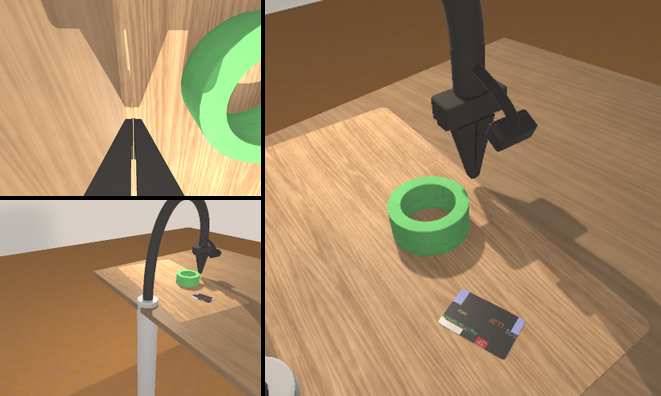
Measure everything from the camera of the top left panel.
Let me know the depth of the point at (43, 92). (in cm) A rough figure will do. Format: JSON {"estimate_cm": 15}
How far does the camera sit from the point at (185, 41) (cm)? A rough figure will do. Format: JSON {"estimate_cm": 13}
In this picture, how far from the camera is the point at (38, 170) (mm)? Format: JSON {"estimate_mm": 208}
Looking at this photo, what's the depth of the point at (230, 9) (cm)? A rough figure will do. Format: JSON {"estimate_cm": 12}
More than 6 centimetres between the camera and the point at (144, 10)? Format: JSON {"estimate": true}
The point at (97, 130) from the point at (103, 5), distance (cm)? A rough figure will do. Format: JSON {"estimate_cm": 13}
